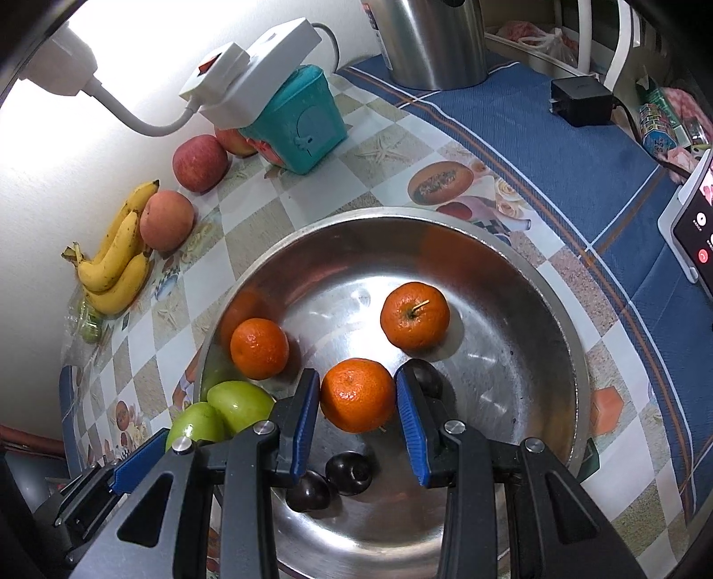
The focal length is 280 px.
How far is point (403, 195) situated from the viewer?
0.622 feet

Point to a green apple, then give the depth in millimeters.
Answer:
(193, 425), 121 millimeters

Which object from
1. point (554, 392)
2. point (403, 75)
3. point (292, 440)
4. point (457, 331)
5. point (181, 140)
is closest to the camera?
point (292, 440)

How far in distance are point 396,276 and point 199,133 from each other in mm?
356

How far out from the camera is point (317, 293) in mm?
184

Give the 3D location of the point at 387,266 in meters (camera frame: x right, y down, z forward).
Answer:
(0.020, -0.025, 0.171)

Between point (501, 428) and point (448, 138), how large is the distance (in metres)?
0.22

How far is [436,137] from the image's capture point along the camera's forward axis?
196mm

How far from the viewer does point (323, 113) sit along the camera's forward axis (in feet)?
0.64

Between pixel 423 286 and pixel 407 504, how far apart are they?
5.07 inches

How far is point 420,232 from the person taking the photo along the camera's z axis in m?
0.15

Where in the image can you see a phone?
(695,222)

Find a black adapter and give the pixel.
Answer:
(579,100)

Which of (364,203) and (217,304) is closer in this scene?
(364,203)

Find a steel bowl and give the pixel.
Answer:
(512, 267)

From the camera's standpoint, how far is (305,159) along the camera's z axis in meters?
0.22

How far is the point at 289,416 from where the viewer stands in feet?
0.28

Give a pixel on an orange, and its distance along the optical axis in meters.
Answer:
(358, 393), 0.114 meters

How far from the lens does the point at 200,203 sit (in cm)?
29.1

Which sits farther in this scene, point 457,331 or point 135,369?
point 135,369

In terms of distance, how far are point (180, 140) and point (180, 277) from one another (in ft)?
0.71

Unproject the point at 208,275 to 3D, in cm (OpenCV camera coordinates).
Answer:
(-14.1, -2.9, 23.5)
